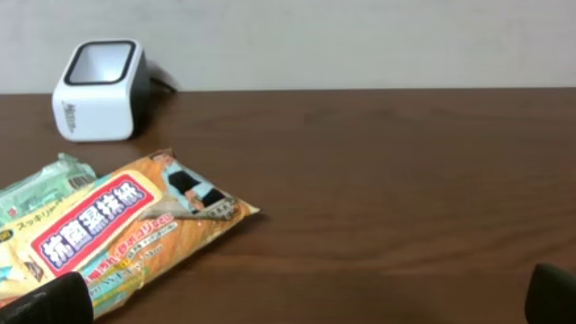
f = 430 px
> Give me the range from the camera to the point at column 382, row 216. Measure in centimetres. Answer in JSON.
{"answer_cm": 36.7}
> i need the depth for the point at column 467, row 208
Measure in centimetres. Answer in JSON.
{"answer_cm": 37.0}
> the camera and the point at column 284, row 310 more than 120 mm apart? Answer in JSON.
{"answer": true}
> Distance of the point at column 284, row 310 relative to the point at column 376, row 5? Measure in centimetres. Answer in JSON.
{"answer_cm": 41.3}
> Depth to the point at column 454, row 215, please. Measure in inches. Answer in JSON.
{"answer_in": 14.3}
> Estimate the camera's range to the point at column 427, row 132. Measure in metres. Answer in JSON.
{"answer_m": 0.488}
